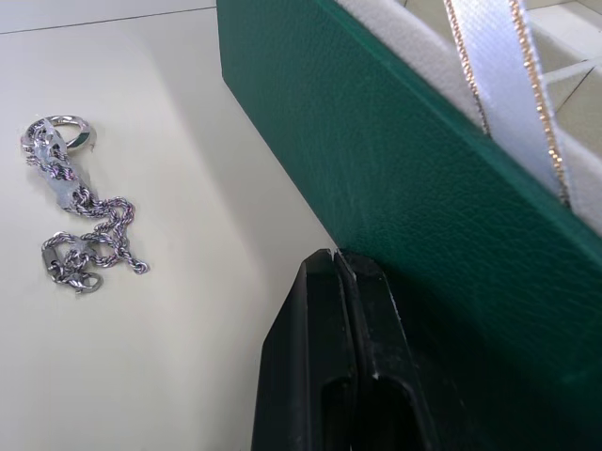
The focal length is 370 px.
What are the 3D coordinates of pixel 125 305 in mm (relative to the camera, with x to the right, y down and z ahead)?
(-43, 20, 92)

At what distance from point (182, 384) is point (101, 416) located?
0.02 m

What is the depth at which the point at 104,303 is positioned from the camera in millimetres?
91

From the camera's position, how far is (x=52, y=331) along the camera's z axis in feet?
0.28

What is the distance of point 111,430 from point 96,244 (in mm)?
47

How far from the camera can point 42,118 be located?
0.12 m

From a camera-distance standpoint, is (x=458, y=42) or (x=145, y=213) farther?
(x=145, y=213)

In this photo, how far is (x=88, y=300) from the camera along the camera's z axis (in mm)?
92

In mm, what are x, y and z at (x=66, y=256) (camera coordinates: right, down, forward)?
(-61, 9, 97)

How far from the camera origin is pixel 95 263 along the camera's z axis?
97 millimetres

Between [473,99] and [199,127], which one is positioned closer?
[473,99]

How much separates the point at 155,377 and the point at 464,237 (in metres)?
0.07

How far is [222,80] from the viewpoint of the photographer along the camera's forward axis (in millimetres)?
149

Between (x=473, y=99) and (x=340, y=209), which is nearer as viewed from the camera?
(x=473, y=99)

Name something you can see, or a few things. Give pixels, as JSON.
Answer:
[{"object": "chain", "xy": [83, 198]}]

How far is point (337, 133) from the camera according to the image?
83 millimetres

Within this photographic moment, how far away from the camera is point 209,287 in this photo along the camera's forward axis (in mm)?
96
